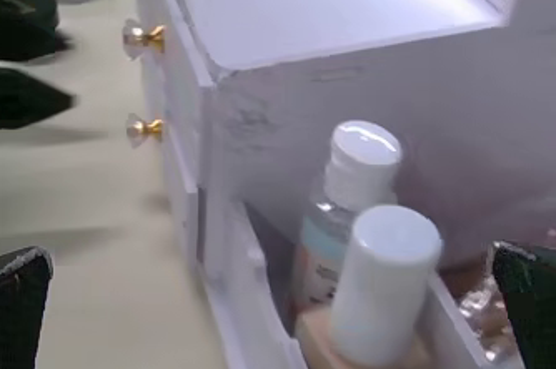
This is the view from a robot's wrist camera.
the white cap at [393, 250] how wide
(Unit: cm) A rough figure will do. 2
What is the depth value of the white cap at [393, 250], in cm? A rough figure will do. 17
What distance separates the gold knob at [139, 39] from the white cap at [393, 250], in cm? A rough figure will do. 18
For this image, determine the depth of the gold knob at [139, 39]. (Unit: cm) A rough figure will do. 31
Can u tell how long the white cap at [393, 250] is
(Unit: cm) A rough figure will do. 5
